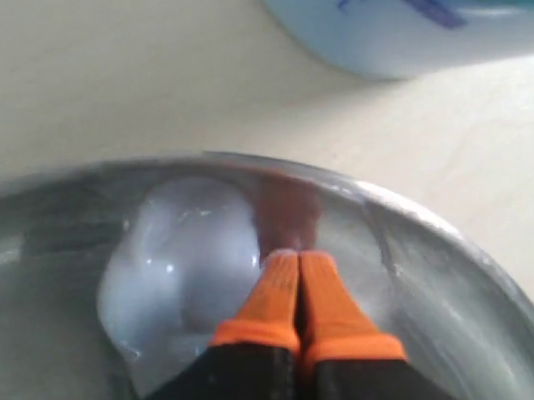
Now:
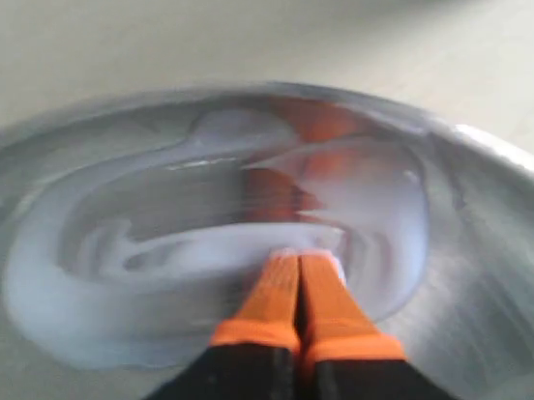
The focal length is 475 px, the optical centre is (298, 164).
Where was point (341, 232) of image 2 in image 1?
hidden
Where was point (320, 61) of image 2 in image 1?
[266, 134]
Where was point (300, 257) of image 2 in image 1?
moved
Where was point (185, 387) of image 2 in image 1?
on the gripper
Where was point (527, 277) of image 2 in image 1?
[442, 324]
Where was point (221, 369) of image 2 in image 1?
on the gripper
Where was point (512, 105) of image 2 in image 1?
[424, 174]
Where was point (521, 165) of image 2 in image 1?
[437, 227]
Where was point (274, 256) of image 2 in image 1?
moved
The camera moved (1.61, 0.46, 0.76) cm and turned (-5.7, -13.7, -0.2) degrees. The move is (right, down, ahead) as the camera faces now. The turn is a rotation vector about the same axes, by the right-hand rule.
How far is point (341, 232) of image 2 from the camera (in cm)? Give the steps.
Same point in image 1: hidden, so can't triangulate
Depth ~ 12.0 cm
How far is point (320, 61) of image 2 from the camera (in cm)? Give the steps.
Same point in image 1: (266, 134)
Lens distortion: small
Without the rotation = (266, 134) rotated by (5.7, 13.7, 0.2) degrees = (381, 85)
Shift in x = 381 - 320 = 61 px
Pixels from centre = 381 - 298 = 83 px
Depth = (focal length * move right - pixels from centre * move ahead) / shift = (475 * 1.61 - 83 * 0.76) / 61 = (764.75 - 63.08) / 61 = 701.67 / 61 = 11.5 cm
